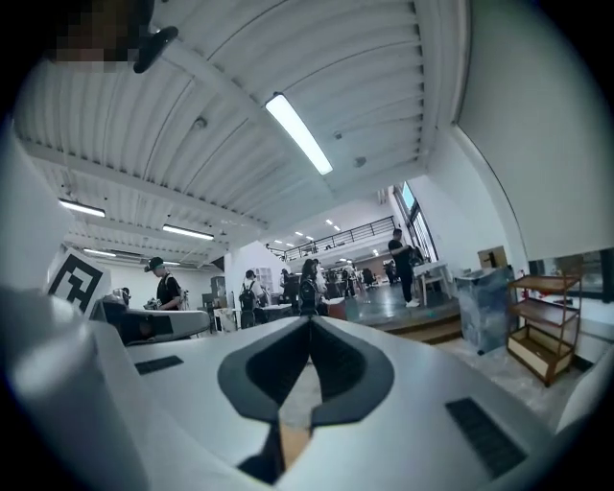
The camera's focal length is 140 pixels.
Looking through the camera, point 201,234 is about 2.8 m away.
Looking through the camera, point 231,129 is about 1.3 m away.
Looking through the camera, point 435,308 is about 1.8 m away.
